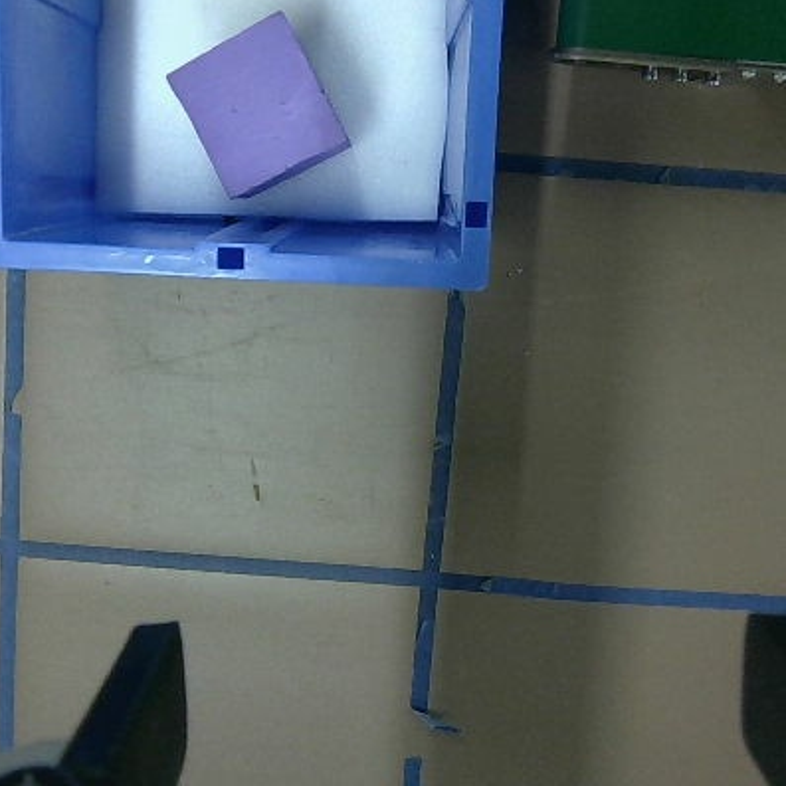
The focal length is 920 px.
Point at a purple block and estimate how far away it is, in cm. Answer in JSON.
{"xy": [254, 101], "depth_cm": 39.5}
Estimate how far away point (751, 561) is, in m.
0.52
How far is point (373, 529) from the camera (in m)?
0.52
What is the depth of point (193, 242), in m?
0.38
